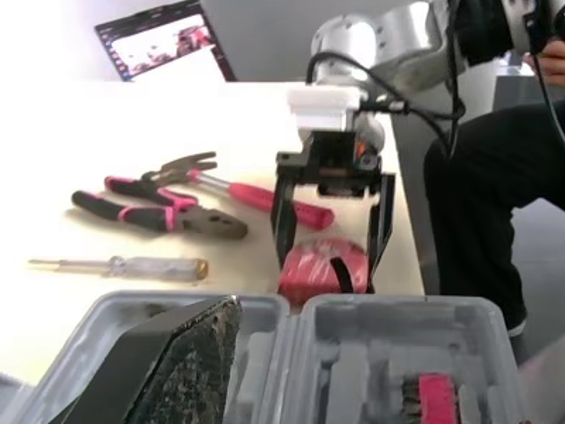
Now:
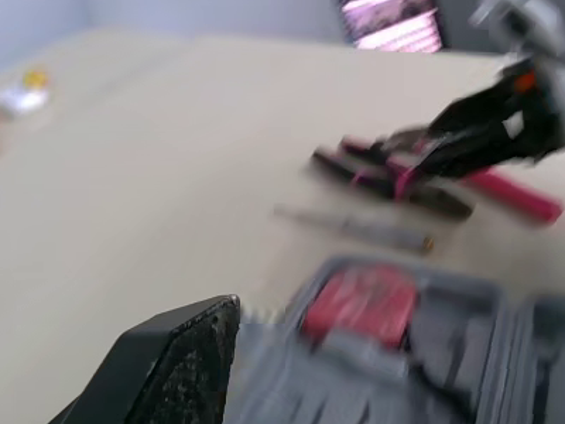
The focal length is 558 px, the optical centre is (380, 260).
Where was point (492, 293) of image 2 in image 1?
[274, 305]
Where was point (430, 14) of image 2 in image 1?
[208, 50]
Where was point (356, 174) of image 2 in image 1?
[123, 208]
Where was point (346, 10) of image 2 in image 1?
[117, 47]
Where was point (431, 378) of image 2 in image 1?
hidden
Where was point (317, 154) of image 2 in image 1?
[76, 199]
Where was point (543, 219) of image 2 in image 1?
[316, 229]
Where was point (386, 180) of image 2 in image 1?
[156, 209]
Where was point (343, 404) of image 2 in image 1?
out of view
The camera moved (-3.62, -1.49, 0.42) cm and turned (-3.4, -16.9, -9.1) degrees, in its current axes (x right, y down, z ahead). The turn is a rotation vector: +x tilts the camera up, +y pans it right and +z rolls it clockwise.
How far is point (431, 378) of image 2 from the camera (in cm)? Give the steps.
Match in image 1: hidden, so can't triangulate
Estimated depth ≈ 28.9 cm
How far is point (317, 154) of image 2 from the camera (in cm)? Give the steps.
Match in image 1: (76, 199)
Lens distortion: small
Corrected for the turn = (76, 199) rotated by (3.4, 16.9, 9.1) degrees = (276, 142)
Shift in x = 276 - 317 = -41 px
Pixels from centre = 276 - 380 = -104 px
Depth = (focal length × move right - pixels from centre × move ahead) / shift = (558 × (-3.62) - (-104) × 0.42) / (-41) = (-2019.96 - (-43.68)) / (-41) = -1976.28 / (-41) = 48.2 cm
